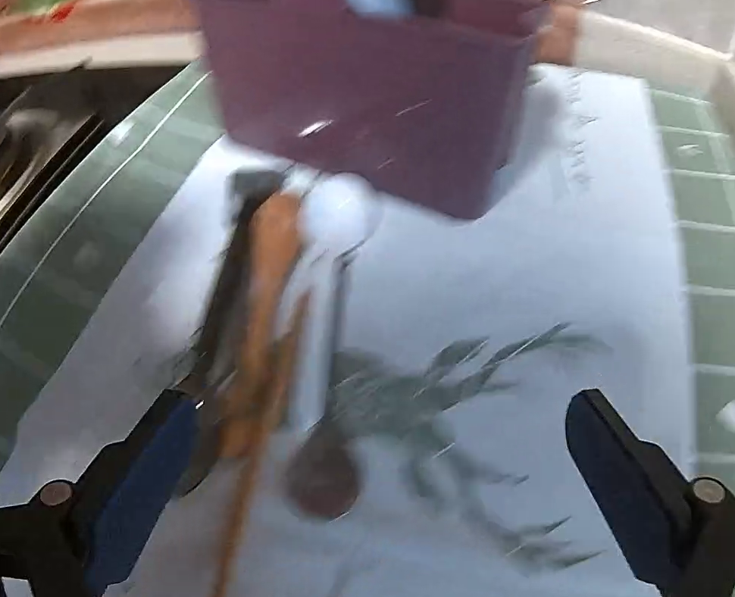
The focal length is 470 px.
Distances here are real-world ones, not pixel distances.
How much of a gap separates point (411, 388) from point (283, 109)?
0.527 feet

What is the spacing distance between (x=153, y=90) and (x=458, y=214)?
27.3 cm

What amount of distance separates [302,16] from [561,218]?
0.174 m

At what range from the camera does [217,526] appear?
0.157 m

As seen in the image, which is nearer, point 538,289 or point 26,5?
point 538,289

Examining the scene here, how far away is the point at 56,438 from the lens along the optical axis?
0.565ft

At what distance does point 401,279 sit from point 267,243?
0.228ft

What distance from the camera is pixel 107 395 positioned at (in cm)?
18.8

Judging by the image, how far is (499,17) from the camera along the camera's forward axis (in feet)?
0.678

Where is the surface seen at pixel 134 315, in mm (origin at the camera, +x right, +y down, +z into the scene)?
(-117, 10, 213)

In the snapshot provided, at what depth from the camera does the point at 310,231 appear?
0.241m

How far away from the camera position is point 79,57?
404 millimetres

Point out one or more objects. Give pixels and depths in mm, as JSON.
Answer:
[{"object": "loose utensils", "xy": [254, 320], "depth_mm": 208}, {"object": "ladle", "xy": [333, 345], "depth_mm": 204}]

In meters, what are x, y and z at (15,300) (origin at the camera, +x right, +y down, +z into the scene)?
(-0.195, 0.006, 0.205)

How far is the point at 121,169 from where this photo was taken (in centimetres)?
26.5

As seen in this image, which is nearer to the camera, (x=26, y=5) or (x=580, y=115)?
(x=580, y=115)

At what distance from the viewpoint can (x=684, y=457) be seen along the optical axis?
0.163 metres

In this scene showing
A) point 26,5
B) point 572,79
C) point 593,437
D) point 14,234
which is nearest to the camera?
point 593,437
